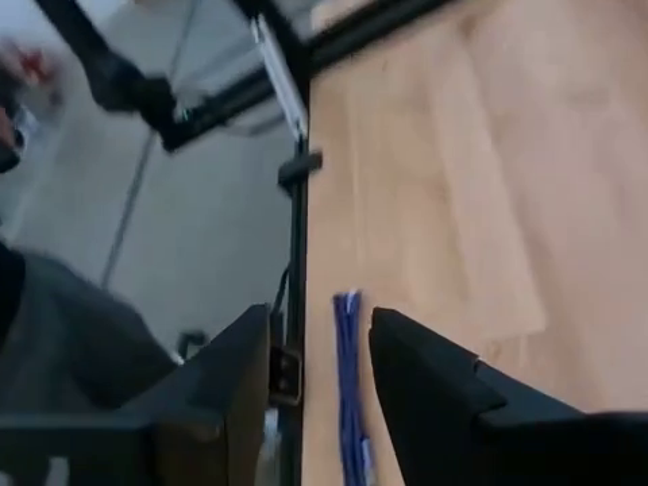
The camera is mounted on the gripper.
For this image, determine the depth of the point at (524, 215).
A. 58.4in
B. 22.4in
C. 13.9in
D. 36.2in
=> C
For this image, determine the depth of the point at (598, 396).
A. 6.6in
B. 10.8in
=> B
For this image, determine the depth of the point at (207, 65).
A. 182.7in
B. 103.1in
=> B
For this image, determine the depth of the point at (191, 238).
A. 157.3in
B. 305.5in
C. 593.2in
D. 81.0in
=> D
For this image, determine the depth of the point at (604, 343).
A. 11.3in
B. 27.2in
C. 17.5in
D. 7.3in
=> A
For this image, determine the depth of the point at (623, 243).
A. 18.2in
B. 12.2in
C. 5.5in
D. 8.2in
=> B
